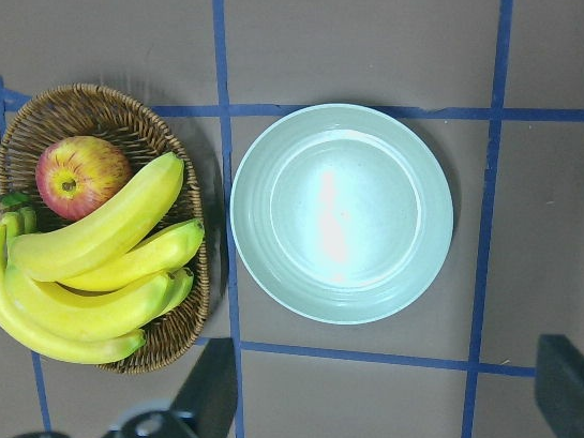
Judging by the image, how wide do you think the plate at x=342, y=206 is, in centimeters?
19.6 cm
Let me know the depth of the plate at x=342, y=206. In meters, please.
0.452 m
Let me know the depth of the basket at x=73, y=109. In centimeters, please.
45.2 cm
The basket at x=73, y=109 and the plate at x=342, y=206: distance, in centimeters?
25.8 cm
